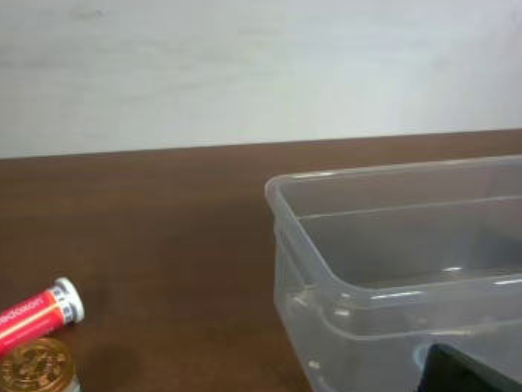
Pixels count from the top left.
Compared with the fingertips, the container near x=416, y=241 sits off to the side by 17.3 cm right.
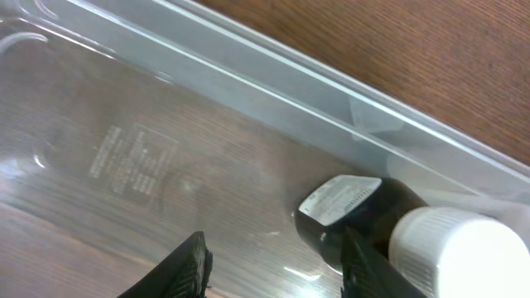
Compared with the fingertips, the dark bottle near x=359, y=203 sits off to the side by 4.4 cm right.
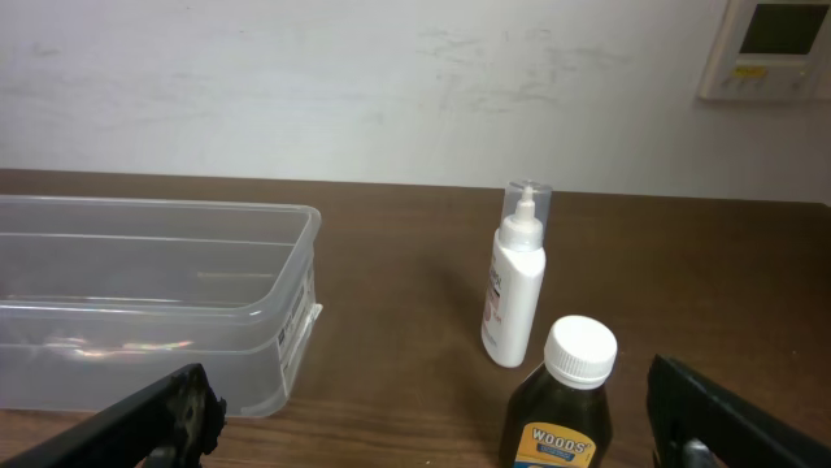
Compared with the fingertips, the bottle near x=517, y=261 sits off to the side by 6.9 cm right.
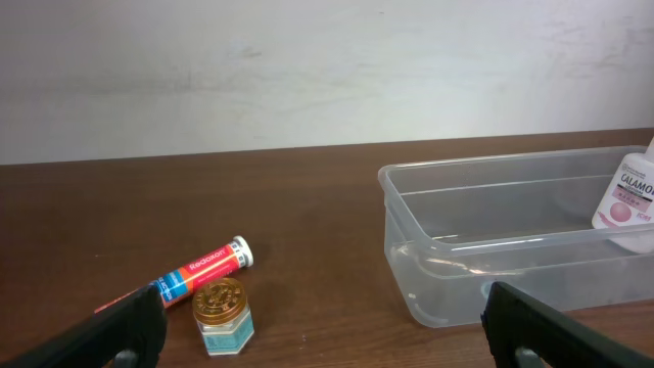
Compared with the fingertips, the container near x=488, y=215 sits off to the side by 18.2 cm right.
